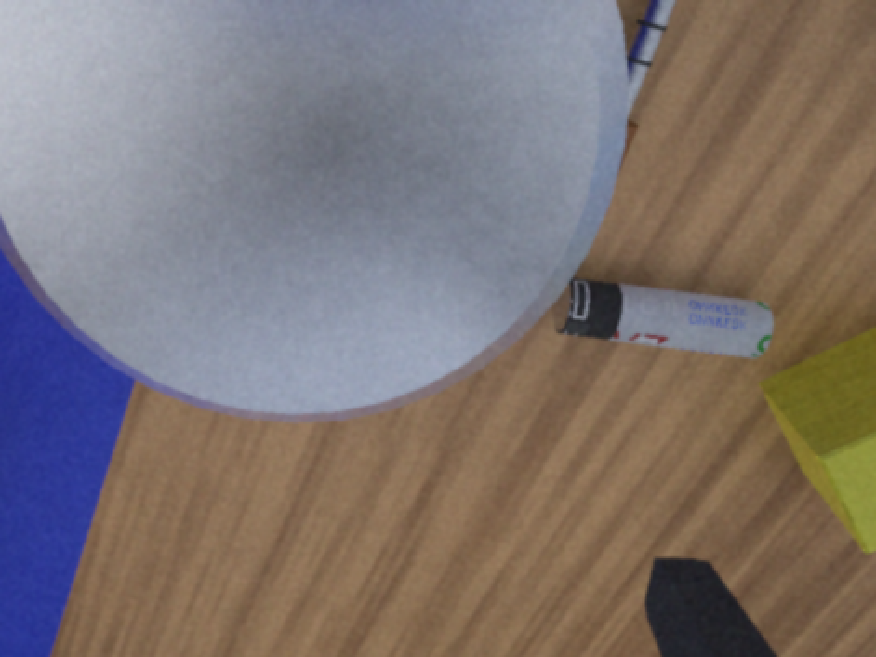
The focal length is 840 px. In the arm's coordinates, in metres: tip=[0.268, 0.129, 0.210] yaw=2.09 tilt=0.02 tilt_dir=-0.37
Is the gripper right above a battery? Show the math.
Battery: at (663, 319)
Going straight down, the gripper lands at: (309, 208)
Gap right in the picture ≈ 0.086 m
Gap up in the picture ≈ -0.023 m
Picture right, in the arm's axes = (cos(yaw), sin(yaw)) = (cos(2.09), sin(2.09)) = (-0.496, 0.868)
Picture up, in the arm's axes = (-sin(yaw), cos(yaw)) = (-0.868, -0.496)
Move = gap right * picture right + gap up * picture up = 0.086 * (-0.496, 0.868) + (-0.023) * (-0.868, -0.496) = (-0.023, 0.086) m
Goal = tip + move = (0.268, 0.129) + (-0.023, 0.086) = (0.245, 0.215) m
Length of the move = sqrt((-0.023)^2 + 0.086^2) = 0.089 m
Lined up (within 0.02 m)? 0.089 >= 0.02, so no
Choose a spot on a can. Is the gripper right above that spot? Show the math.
Can: at (292, 183)
Going straight down, the gripper lands at: (309, 208)
Gap right in the picture ≈ 0.004 m
Gap up in the picture ≈ 0.041 m
Picture right, in the arm's axes = (cos(yaw), sin(yaw)) = (cos(2.09), sin(2.09)) = (-0.496, 0.868)
Picture up, in the arm's axes = (-sin(yaw), cos(yaw)) = (-0.868, -0.496)
Move = gap right * picture right + gap up * picture up = 0.004 * (-0.496, 0.868) + 0.041 * (-0.868, -0.496) = (-0.038, -0.017) m
Goal = tip + move = (0.268, 0.129) + (-0.038, -0.017) = (0.230, 0.112) m
Length of the move = sqrt((-0.038)^2 + (-0.017)^2) = 0.042 m
Lined up (within 0.02 m)? 0.042 >= 0.02, so no
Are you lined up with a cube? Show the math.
Cube: at (856, 430)
Going straight down, the gripper lands at: (309, 208)
Gap right in the picture ≈ 0.128 m
Gap up in the picture ≈ -0.042 m
Picture right, in the arm's axes = (cos(yaw), sin(yaw)) = (cos(2.09), sin(2.09)) = (-0.496, 0.868)
Picture up, in the arm's axes = (-sin(yaw), cos(yaw)) = (-0.868, -0.496)
Move = gap right * picture right + gap up * picture up = 0.128 * (-0.496, 0.868) + (-0.042) * (-0.868, -0.496) = (-0.027, 0.132) m
Goal = tip + move = (0.268, 0.129) + (-0.027, 0.132) = (0.241, 0.261) m
Length of the move = sqrt((-0.027)^2 + 0.132^2) = 0.135 m
Lined up (within 0.02 m)? 0.135 >= 0.02, so no
